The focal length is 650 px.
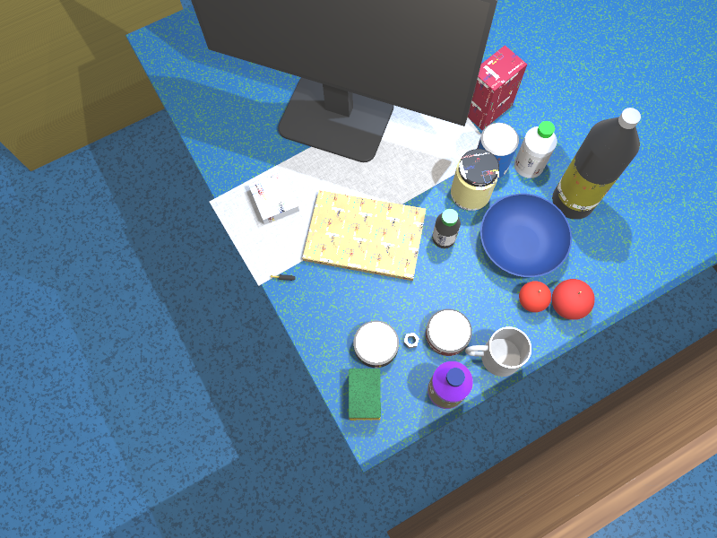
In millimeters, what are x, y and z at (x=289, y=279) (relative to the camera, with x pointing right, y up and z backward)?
(-137, -20, -1278)

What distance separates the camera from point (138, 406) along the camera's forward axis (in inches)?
82.14

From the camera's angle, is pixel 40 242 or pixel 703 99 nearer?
pixel 703 99

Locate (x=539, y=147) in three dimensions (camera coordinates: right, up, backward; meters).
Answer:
(0.351, 0.235, -1.253)

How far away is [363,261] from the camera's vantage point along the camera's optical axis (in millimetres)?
1282

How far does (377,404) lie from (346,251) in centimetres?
31.1

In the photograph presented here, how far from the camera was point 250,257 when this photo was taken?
51.32 inches

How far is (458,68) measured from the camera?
1111mm

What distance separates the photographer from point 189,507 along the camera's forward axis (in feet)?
6.500

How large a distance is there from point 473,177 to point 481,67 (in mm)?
231

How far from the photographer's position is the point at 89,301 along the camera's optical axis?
2.208 meters

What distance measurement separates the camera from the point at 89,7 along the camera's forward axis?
6.272 ft

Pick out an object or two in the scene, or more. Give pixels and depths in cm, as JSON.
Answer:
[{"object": "bottle", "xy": [536, 150], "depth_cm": 125.9}, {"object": "can", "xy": [375, 343], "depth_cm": 120.6}]

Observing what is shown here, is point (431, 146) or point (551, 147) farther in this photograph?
point (431, 146)

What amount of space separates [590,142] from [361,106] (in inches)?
19.96

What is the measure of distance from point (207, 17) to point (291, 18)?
0.193 m

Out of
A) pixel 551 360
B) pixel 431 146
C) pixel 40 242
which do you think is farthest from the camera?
pixel 40 242

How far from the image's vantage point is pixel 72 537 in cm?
195.8
